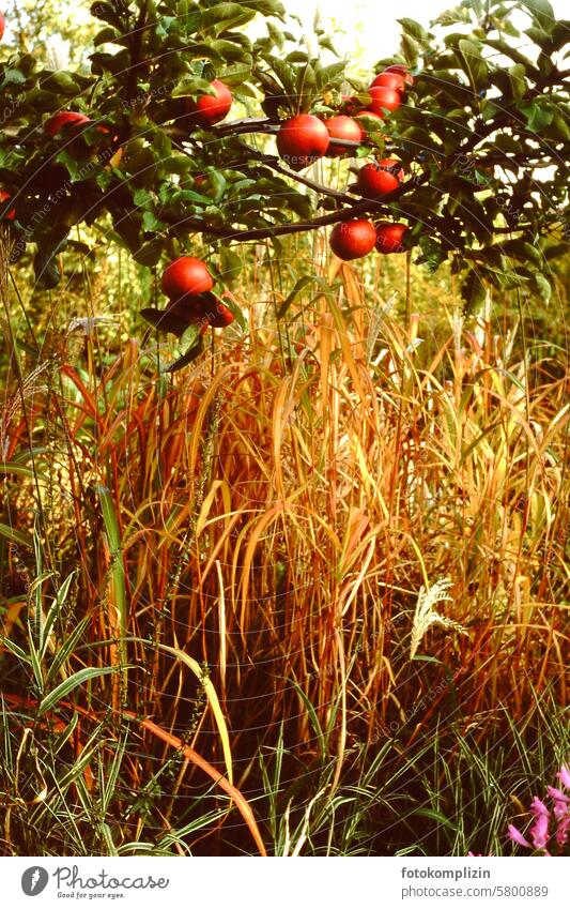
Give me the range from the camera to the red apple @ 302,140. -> 184 cm
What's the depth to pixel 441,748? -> 203 cm
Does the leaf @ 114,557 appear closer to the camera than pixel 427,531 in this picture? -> Yes
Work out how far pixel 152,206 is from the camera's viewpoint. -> 182 cm
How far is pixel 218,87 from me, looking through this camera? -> 185 cm
